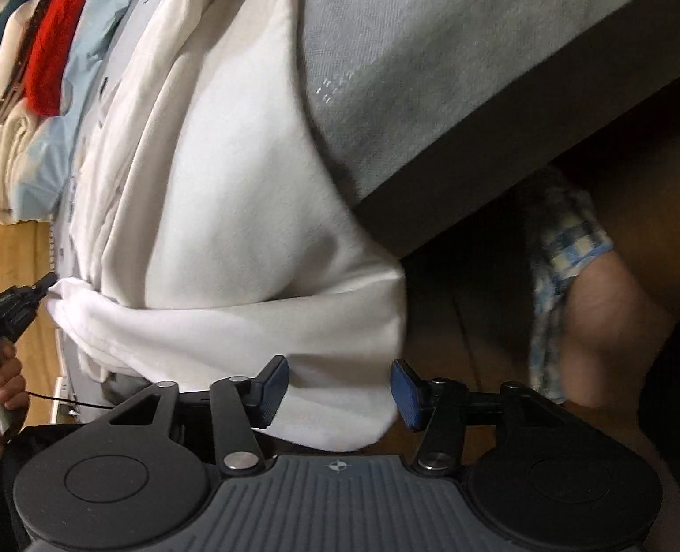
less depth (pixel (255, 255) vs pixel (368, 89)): pixel (368, 89)
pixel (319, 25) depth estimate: 103 millimetres
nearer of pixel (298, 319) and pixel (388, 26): pixel (388, 26)
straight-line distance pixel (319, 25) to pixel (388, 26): 34 millimetres
